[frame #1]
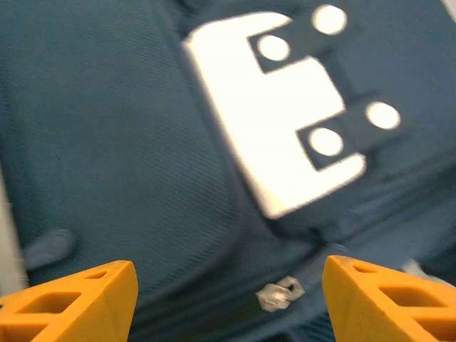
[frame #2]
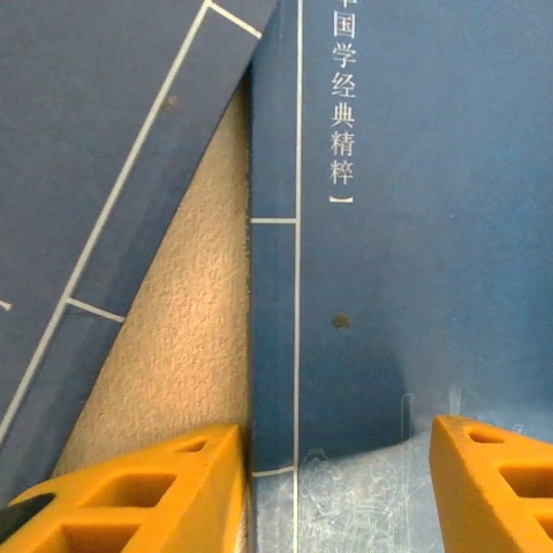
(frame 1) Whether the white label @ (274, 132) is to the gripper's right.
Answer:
yes
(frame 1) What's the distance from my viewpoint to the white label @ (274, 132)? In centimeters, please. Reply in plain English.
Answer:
That's 14.7 centimetres.
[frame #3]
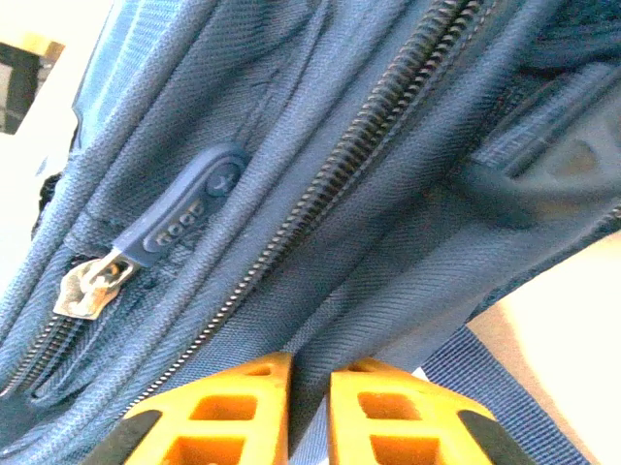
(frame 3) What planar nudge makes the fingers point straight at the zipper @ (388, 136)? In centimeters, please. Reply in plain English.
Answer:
1.7 centimetres to the right and 5.3 centimetres up, then it's aligned.
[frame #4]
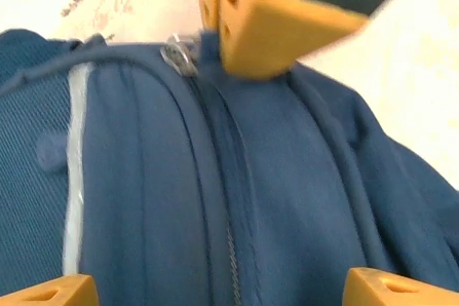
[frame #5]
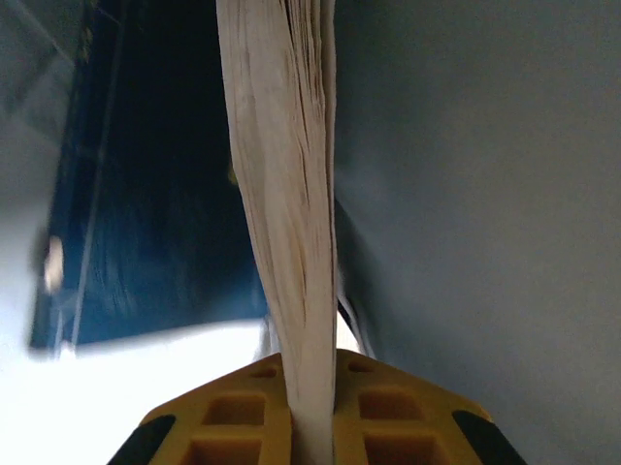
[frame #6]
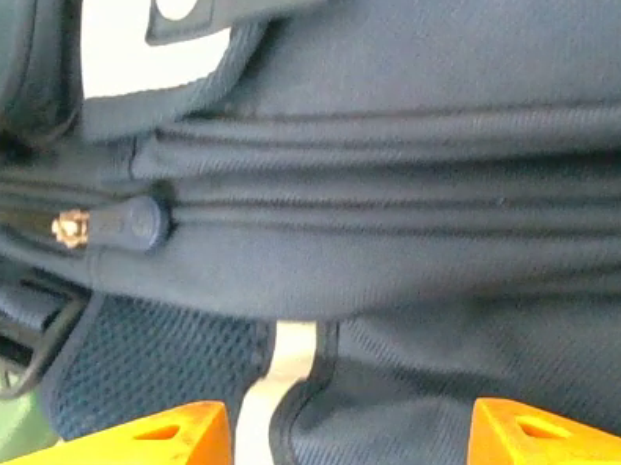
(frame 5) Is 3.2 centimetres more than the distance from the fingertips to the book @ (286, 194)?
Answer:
no
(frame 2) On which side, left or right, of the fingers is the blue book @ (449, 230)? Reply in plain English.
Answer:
Hmm, right.
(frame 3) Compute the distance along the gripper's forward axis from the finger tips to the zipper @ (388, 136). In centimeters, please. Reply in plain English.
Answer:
1.6 centimetres.
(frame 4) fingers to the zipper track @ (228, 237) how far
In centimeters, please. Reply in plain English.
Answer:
Around 1.8 centimetres, I'd say.
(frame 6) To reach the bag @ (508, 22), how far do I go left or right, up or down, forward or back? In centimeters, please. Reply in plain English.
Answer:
2.4 centimetres to the right, 5.5 centimetres up and 3.0 centimetres forward, gripper frame.
